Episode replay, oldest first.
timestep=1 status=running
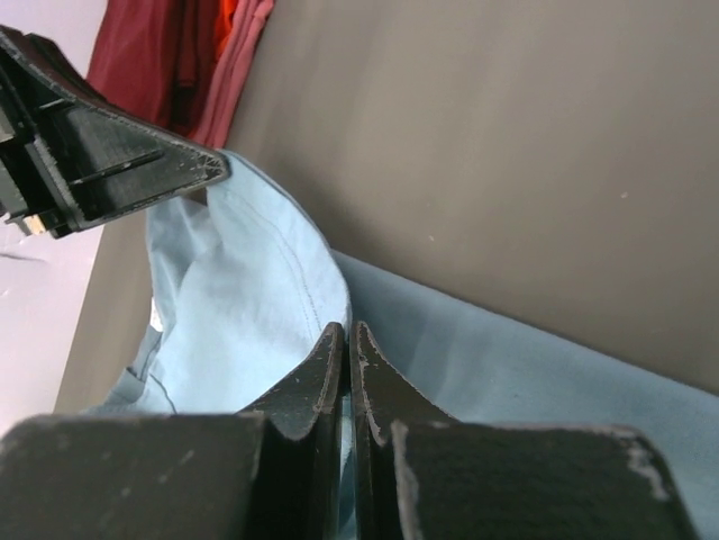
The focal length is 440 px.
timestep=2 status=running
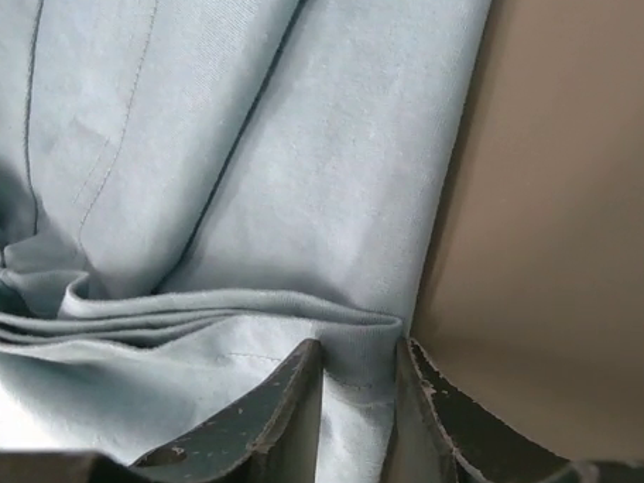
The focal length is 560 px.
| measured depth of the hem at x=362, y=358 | 14.2 cm. |
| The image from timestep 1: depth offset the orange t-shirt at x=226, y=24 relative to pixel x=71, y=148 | 9.8 cm. |
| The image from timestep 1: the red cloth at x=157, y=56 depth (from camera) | 32.2 cm. |
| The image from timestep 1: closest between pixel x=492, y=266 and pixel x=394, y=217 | Pixel x=492, y=266. |
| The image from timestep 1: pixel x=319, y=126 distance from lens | 26.7 cm. |
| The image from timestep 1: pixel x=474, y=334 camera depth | 16.6 cm. |
